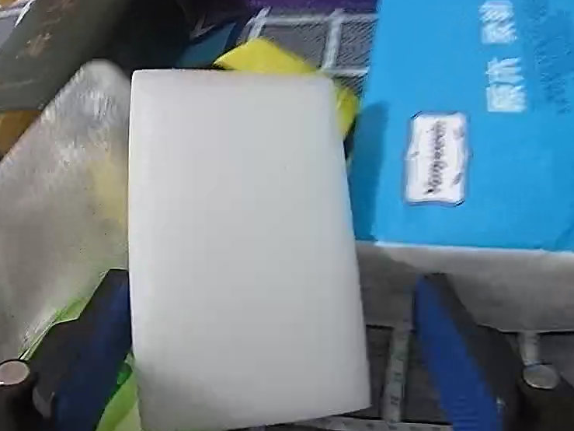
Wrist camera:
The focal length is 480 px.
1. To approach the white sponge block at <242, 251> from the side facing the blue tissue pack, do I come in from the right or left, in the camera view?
right
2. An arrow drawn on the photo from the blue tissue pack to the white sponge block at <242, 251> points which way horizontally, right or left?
left
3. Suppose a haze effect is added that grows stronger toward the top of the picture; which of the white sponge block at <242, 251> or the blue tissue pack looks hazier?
the blue tissue pack
